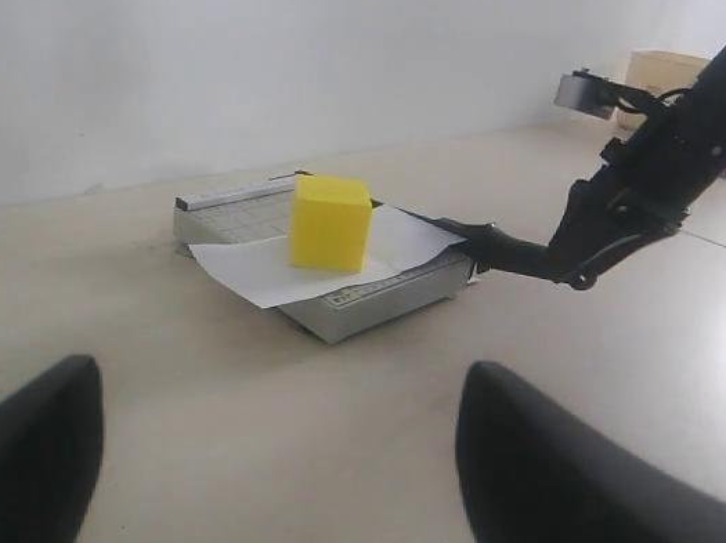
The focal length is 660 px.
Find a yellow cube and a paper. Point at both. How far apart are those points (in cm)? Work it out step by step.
Yellow cube: pixel (332, 224), depth ≈ 53.7 cm
Paper: pixel (255, 261), depth ≈ 55.2 cm
Difference in the image plane ≈ 7.0 cm
Depth difference = 55.2 - 53.7 = 1.5 cm
Straight-line distance = √(difference in the image plane² + depth difference²) = √(7.0² + 1.5²) = 7.2 cm
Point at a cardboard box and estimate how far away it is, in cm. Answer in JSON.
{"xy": [660, 69], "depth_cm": 129.9}
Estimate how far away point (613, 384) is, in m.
0.513
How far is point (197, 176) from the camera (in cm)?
81.9
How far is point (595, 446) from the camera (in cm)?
8.9
